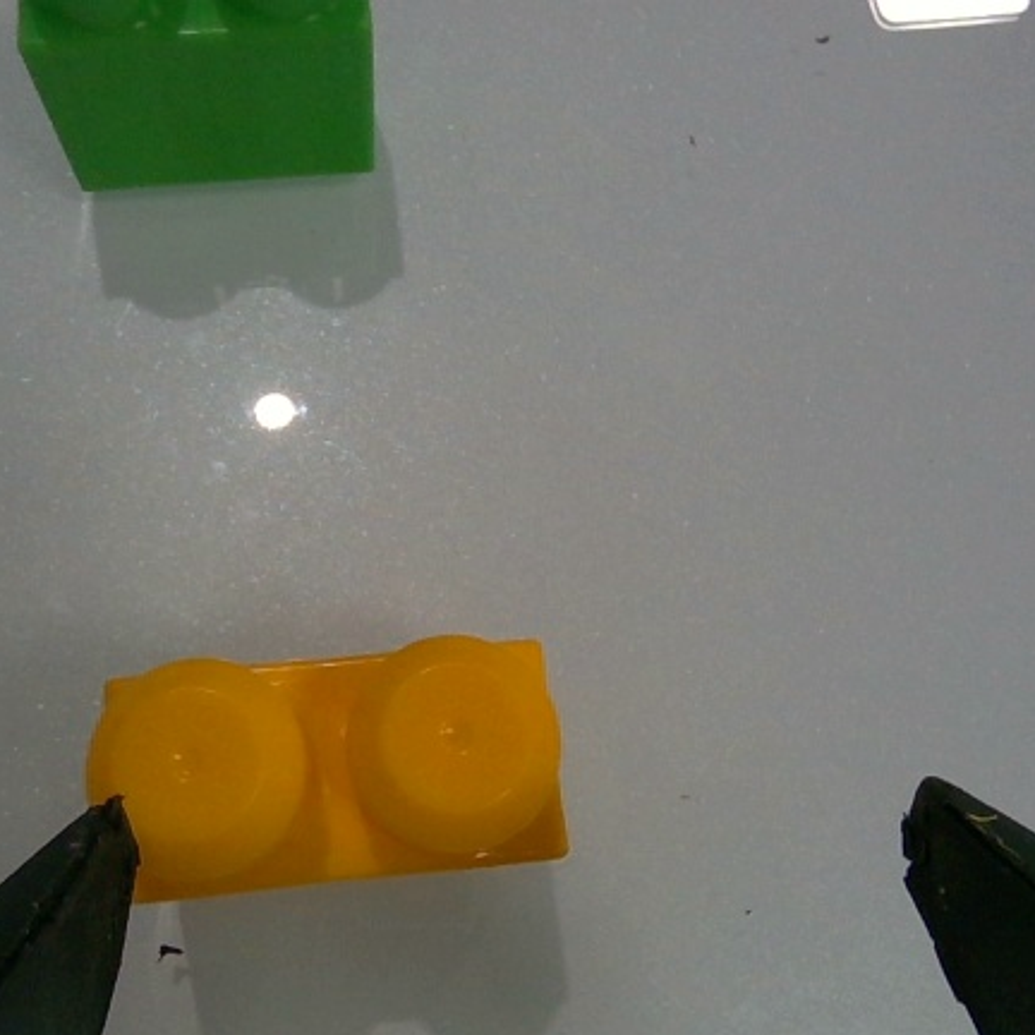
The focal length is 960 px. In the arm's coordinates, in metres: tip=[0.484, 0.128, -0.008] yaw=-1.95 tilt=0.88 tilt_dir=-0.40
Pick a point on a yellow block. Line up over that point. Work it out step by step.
Yellow block: at (331, 767)
Where the gripper would land: (476, 806)
Offset right in the picture ~ -0.018 m
Offset up in the picture ~ 0.005 m
Picture right, in the arm's axes = (cos(yaw), sin(yaw)) = (cos(-1.95), sin(-1.95)) = (-0.370, -0.929)
Picture up, in the arm's axes = (-sin(yaw), cos(yaw)) = (0.929, -0.370)
Move = offset right * picture right + offset up * picture up = -0.018 * (-0.370, -0.929) + 0.005 * (0.929, -0.370) = (0.011, 0.015) m
Target = tip + move = (0.484, 0.128) + (0.011, 0.015) = (0.495, 0.143) m
Length of the move = sqrt(0.011**2 + 0.015**2) = 0.019 m
Lined up to begin with (within 0.02 m)? 0.019 < 0.02, so yes
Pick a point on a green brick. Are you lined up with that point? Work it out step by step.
Green brick: at (197, 92)
Where the gripper would land: (476, 806)
Offset right in the picture ~ -0.050 m
Offset up in the picture ~ 0.135 m
Picture right, in the arm's axes = (cos(yaw), sin(yaw)) = (cos(-1.95), sin(-1.95)) = (-0.370, -0.929)
Picture up, in the arm's axes = (-sin(yaw), cos(yaw)) = (0.929, -0.370)
Move = offset right * picture right + offset up * picture up = -0.050 * (-0.370, -0.929) + 0.135 * (0.929, -0.370) = (0.144, -0.003) m
Target = tip + move = (0.484, 0.128) + (0.144, -0.003) = (0.628, 0.125) m
Length of the move = sqrt(0.144**2 + (-0.003)**2) = 0.144 m
Lined up (within 0.02 m)? 0.144 >= 0.02, so no
